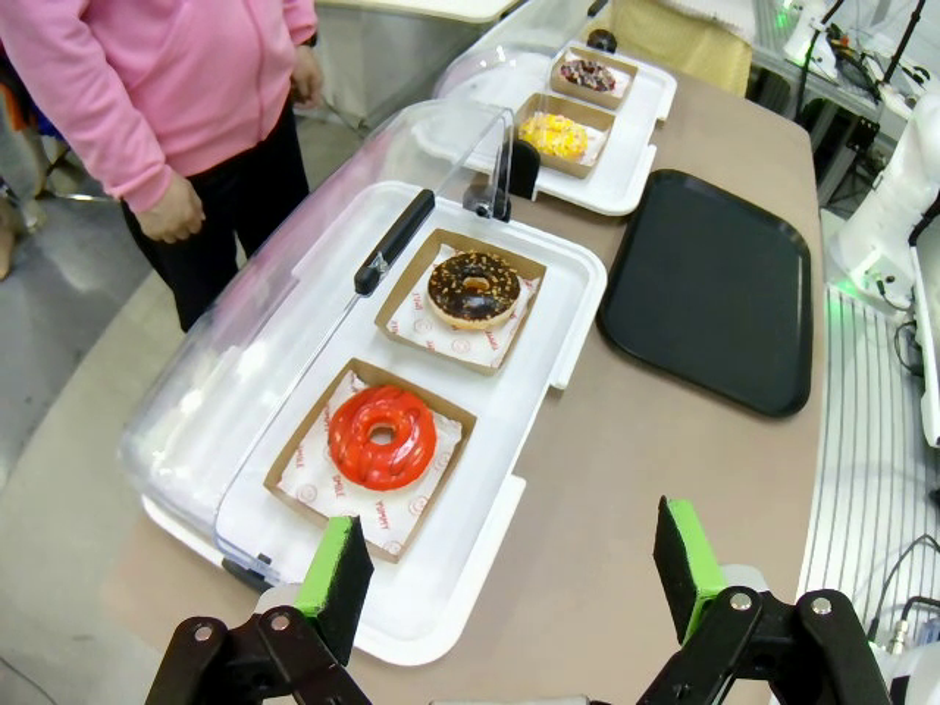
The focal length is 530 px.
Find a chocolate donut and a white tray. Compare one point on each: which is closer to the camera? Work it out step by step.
Chocolate donut: at (475, 285), depth ≈ 53.4 cm
White tray: at (611, 190), depth ≈ 66.4 cm
Depths: 53.4 < 66.4
Closer: chocolate donut
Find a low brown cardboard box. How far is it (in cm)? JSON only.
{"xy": [589, 116], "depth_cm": 73.3}
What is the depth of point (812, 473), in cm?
48.1
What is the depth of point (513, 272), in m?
0.55
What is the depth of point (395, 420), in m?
0.44
